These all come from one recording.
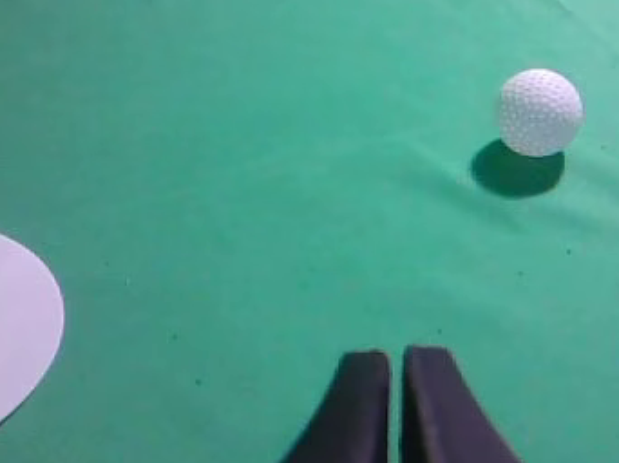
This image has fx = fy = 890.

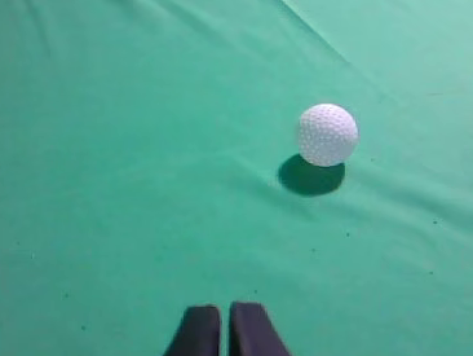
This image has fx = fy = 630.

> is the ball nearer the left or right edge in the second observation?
right
